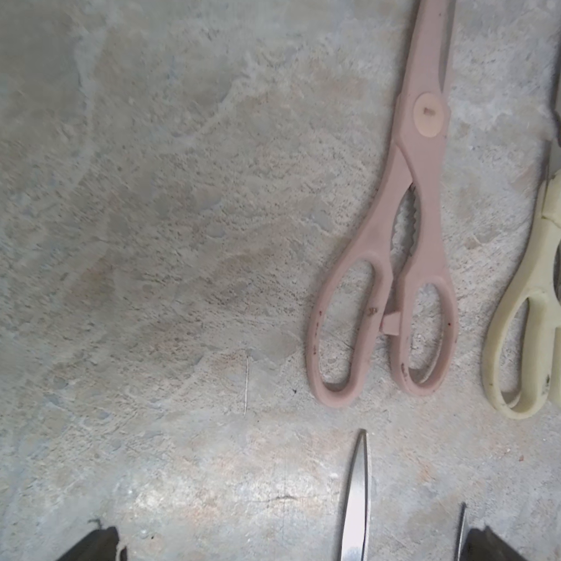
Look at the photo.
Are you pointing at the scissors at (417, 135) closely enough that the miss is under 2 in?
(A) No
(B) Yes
(A) No

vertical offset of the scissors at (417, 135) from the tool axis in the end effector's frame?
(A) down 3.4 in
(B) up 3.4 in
(B) up 3.4 in

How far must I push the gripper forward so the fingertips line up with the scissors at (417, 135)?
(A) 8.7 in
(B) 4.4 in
(B) 4.4 in

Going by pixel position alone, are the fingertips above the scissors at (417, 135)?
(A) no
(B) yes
(A) no

